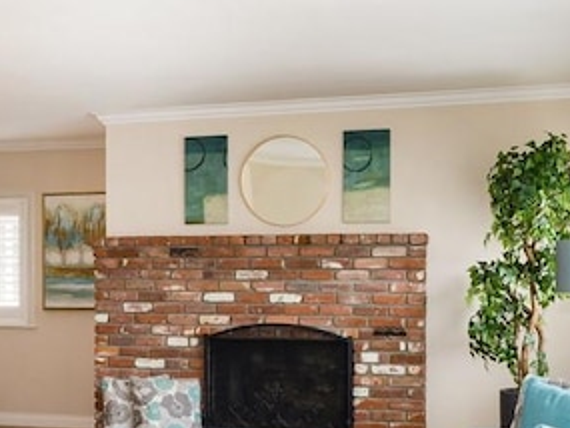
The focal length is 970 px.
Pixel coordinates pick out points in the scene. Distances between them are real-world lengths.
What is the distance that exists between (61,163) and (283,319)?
9.55ft

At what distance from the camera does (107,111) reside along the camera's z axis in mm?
6954

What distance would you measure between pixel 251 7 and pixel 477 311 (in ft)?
9.34

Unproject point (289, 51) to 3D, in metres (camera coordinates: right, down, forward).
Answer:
(0.01, -0.87, 5.38)

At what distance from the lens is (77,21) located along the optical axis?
468cm

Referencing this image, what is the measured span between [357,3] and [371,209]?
2.37 metres

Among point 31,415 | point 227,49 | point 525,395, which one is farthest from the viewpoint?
point 31,415

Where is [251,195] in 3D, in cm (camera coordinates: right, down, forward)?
(-24, -13, 687)

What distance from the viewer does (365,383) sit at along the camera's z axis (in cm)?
650

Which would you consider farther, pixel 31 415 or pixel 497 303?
pixel 31 415

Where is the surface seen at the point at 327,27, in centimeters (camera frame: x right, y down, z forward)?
(20, -91, 492)

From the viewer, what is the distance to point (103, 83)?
6060mm

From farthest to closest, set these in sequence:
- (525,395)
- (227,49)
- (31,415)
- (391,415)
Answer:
(31,415) > (391,415) > (227,49) > (525,395)

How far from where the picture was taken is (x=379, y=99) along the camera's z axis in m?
6.68

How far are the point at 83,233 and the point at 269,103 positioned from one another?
97.4 inches

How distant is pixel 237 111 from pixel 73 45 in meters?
1.90

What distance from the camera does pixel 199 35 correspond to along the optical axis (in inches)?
196

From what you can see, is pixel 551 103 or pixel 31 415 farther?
pixel 31 415

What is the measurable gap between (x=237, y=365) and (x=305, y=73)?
2.12m

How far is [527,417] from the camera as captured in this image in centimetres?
420

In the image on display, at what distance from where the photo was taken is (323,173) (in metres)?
6.78

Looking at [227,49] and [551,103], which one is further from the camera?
[551,103]

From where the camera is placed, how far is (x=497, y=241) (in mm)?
6489
